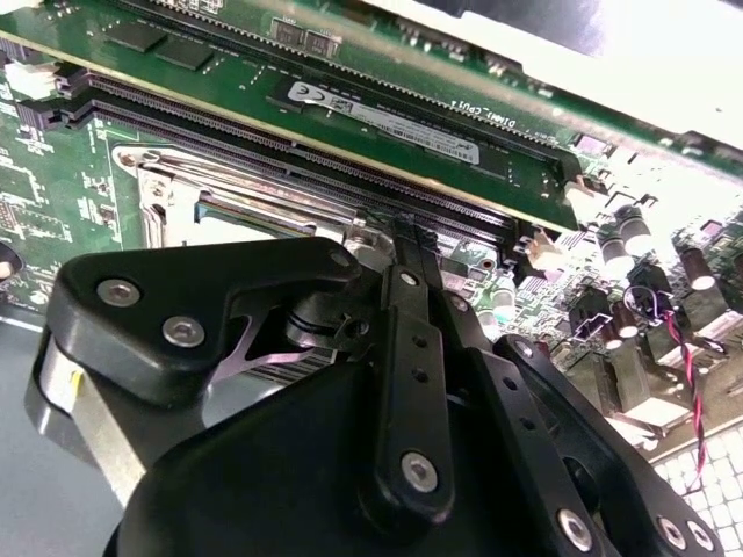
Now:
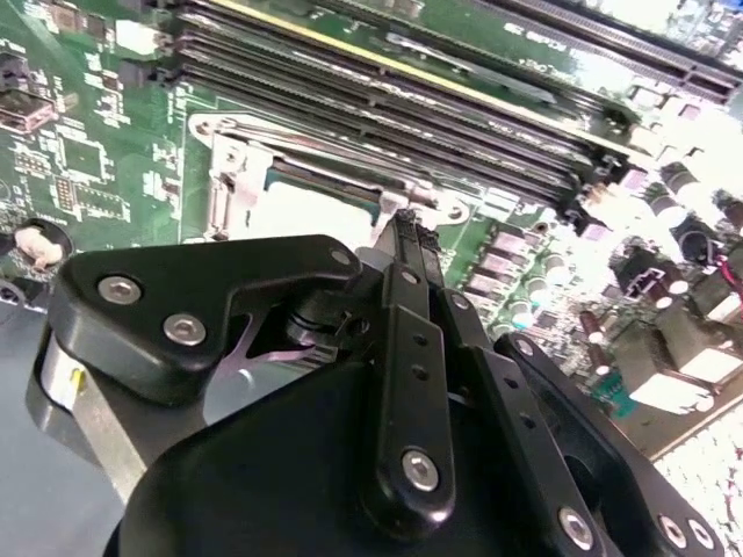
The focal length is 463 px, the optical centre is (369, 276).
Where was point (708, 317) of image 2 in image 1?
[658, 362]
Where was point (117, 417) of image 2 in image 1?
on the gripper
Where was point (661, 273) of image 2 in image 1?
[609, 318]
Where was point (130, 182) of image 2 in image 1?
[65, 206]
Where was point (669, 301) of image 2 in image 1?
[619, 343]
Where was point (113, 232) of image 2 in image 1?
[58, 250]
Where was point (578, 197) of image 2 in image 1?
[516, 248]
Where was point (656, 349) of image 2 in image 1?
[606, 387]
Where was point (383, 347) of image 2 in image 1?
on the gripper
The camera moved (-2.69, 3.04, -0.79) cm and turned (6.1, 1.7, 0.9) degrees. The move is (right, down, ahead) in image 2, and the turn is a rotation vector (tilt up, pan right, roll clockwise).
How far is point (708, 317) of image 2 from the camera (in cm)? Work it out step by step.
Match in image 1: (658, 362)
Lens distortion: small
Corrected for the turn = (658, 362) rotated by (-6.1, -1.7, -0.9) degrees = (648, 408)
Parallax in y = 408 - 317 = 91 px
Pixels from centre = 408 - 276 = 132 px
Depth = (focal length * move down - pixels from centre * move ahead) / parallax = (463 * 3.04 - 132 * (-0.79)) / 91 = (1407.52 - (-104.28)) / 91 = 1511.8 / 91 = 16.6 cm
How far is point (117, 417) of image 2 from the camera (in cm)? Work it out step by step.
Match in image 1: it moves with the camera, so can't triangulate
Depth ~ 6.6 cm
